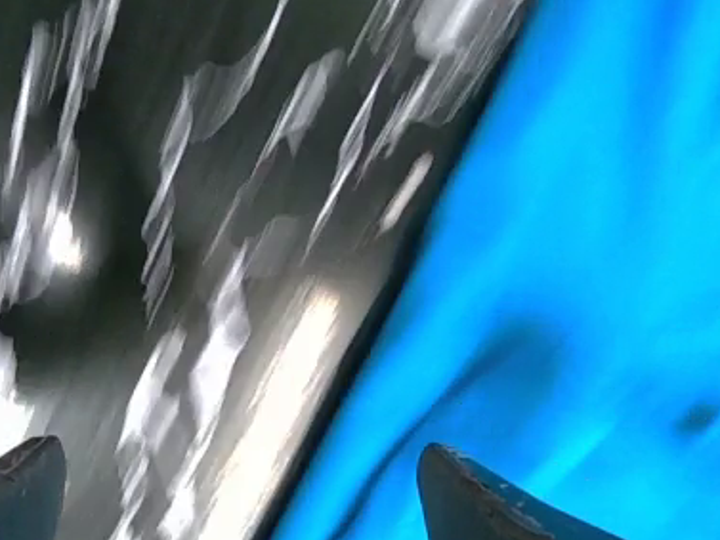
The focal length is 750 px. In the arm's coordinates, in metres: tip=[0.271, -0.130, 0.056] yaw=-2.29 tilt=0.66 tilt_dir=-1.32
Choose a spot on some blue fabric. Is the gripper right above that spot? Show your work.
Blue fabric: pixel (623, 321)
Going straight down, the gripper lands at: (168, 383)
Error right in the image ≈ 0.136 m
Error up in the image ≈ 0.009 m
Image right, in the arm's axes = (cos(yaw), sin(yaw)) = (cos(-2.29), sin(-2.29)) = (-0.659, -0.752)
Image up, in the arm's axes = (-sin(yaw), cos(yaw)) = (0.752, -0.659)
Move = error right · image right + error up · image up = 0.136 · (-0.659, -0.752) + 0.009 · (0.752, -0.659) = (-0.083, -0.108) m
Target = tip + move = (0.271, -0.130) + (-0.083, -0.108) = (0.188, -0.238) m
Distance to move = √((-0.083)² + (-0.108)²) = 0.136 m
Lined up (within 0.02 m)? 0.136 ≥ 0.02, so no
